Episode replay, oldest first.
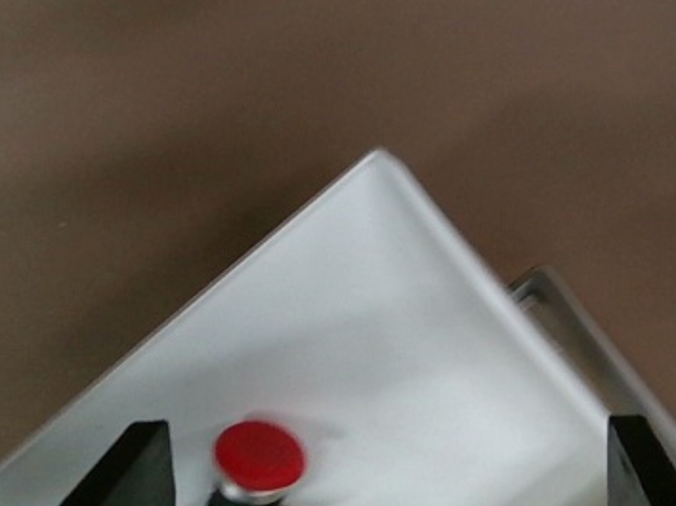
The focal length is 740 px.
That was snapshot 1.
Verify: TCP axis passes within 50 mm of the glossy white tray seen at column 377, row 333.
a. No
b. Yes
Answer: b
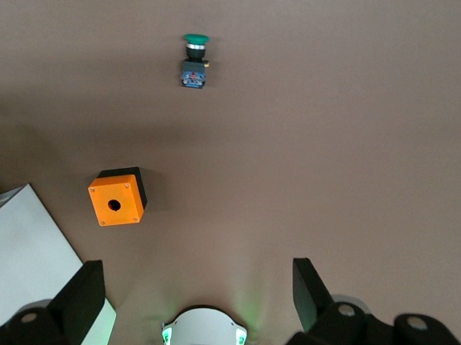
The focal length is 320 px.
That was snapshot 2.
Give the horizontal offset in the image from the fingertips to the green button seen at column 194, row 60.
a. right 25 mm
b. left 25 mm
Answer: b
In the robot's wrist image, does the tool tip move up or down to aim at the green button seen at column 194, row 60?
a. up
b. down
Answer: a
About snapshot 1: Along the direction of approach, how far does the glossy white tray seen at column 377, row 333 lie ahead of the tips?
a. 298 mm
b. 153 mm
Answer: b
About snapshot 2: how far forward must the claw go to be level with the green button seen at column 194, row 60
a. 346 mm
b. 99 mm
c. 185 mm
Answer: a
